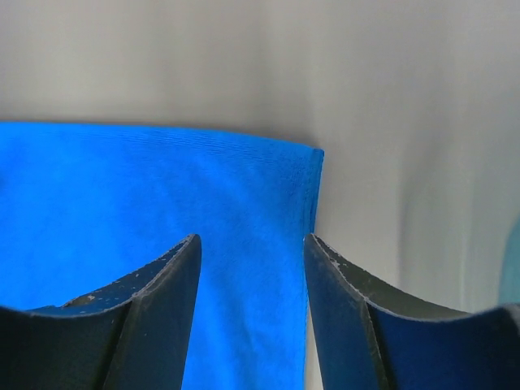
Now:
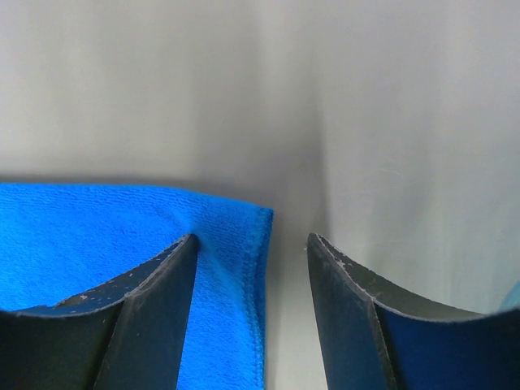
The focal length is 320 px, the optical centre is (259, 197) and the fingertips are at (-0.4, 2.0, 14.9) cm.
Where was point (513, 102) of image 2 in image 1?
out of view
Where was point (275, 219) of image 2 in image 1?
[326, 159]
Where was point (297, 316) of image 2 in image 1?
[346, 231]
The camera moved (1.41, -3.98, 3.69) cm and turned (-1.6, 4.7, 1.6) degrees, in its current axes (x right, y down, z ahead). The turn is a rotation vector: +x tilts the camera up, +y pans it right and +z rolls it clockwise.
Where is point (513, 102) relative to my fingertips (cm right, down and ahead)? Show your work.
Same point in image 1: out of view, so can't triangulate
Estimated depth ≈ 13.5 cm
Right of the camera ≈ 10.9 cm
Down from the camera ≈ -4.1 cm
From the fingertips = (right, down, depth) - fingertips = (10.9, -4.1, 13.5) - (-0.4, 2.0, 14.9) = (11.3, -6.1, -1.4) cm
Would closing now pinch that exact spot? no
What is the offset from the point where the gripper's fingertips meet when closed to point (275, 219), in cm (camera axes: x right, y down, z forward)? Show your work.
Same point in image 1: (326, 159)
Lens distortion: small
With the camera's turn undone = (326, 159) rotated by (1.6, -4.7, -1.6) degrees = (298, 149)
Shift in y = 149 - 219 = -70 px
Pixels from centre = 149 - 197 = -48 px
Depth = (focal length × move down - pixels from centre × move ahead) / shift = (320 × (-3.98) - (-48) × 3.69) / (-70) = (-1273.6 - (-177.12)) / (-70) = -1096.48 / (-70) = 15.7 cm
Right of the camera = (x - centre x) × depth / focal length = (275 - 259) × 15.7 / 320 = 0.8 cm
Down from the camera = (y - centre y) × depth / focal length = (219 - 197) × 15.7 / 320 = 1.1 cm
From the fingertips = (right, down, depth) - fingertips = (0.8, 1.1, 15.7) - (-0.4, 2.0, 14.9) = (1.2, -0.9, 0.8) cm
Would closing now pinch that exact spot? maybe
